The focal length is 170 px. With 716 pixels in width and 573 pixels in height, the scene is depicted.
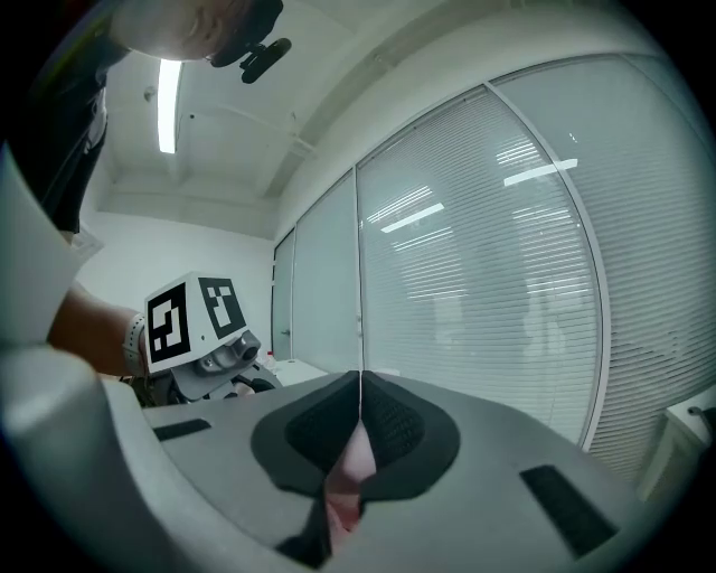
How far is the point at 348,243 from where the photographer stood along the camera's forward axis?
1169mm

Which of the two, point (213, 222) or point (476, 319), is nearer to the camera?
point (476, 319)

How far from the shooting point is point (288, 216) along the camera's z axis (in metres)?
2.27

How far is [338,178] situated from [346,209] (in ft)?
1.25

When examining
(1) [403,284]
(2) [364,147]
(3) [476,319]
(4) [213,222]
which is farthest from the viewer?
(4) [213,222]

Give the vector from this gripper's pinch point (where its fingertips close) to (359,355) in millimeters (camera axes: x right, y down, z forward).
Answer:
(8, 362, 851)

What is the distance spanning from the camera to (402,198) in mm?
879

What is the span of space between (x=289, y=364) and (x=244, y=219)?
7.990 feet

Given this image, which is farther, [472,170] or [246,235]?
[246,235]

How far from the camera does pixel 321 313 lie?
1324 millimetres

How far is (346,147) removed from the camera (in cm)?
134.7

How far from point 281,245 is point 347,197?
160.2 centimetres

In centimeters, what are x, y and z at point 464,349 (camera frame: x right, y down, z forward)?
(41.7, 25.5, 58.3)

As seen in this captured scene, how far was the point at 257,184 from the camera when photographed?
236.6cm

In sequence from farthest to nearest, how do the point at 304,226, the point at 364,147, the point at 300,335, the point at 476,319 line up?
the point at 304,226 → the point at 300,335 → the point at 364,147 → the point at 476,319

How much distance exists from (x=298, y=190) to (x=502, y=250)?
244.6 centimetres

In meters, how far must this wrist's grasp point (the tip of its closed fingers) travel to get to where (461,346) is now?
0.67

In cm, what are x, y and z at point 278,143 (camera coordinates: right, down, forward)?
(-108.7, -189.0, 173.4)

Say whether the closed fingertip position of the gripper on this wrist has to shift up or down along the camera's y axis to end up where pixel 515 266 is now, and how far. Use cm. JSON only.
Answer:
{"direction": "up", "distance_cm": 11.9}

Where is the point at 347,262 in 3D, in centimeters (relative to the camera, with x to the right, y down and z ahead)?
(-8.3, -15.8, 115.2)

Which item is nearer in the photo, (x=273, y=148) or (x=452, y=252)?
(x=452, y=252)

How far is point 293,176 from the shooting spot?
96.66 inches

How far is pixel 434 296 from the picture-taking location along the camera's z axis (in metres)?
0.71

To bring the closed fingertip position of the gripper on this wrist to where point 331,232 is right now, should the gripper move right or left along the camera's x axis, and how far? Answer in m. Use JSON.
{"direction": "left", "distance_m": 0.222}

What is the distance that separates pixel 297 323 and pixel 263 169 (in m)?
2.40

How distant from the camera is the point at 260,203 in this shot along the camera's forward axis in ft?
8.55

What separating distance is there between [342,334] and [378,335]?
0.30 metres
